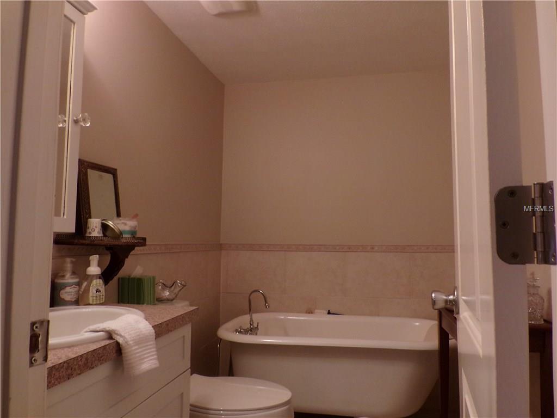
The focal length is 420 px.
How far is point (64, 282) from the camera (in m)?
1.335
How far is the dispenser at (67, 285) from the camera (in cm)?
136.7
